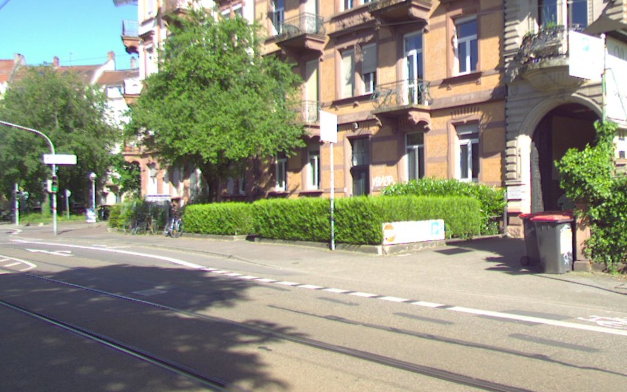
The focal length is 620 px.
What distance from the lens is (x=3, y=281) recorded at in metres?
14.9

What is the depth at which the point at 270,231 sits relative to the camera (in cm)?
2008

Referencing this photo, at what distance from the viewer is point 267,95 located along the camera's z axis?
84.7 feet

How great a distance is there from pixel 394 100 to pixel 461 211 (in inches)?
280

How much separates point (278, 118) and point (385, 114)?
5.10m

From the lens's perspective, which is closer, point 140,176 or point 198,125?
point 198,125

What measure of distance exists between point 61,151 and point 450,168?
43207mm

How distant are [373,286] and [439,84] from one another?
39.1ft

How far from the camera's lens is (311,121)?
28.0 m

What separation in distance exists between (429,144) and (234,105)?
768 centimetres

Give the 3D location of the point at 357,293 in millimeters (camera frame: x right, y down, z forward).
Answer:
(785, 1657, 10739)

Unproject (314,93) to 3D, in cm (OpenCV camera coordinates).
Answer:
(11, -448, 2784)

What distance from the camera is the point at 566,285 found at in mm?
10249

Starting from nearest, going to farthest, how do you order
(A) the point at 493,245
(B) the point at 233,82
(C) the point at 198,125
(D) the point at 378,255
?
(D) the point at 378,255
(A) the point at 493,245
(C) the point at 198,125
(B) the point at 233,82

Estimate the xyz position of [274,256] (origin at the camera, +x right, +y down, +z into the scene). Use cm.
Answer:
(-108, 170, 1830)

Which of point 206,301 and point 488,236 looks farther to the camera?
point 488,236

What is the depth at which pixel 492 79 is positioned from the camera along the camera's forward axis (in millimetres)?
19734

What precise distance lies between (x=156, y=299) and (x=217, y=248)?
1183 cm

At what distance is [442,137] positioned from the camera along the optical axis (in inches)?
846

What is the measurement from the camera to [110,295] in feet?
38.7

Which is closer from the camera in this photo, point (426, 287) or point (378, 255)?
point (426, 287)

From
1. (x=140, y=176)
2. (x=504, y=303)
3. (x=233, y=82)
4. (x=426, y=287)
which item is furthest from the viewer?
(x=140, y=176)

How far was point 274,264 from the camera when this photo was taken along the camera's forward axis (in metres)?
16.7
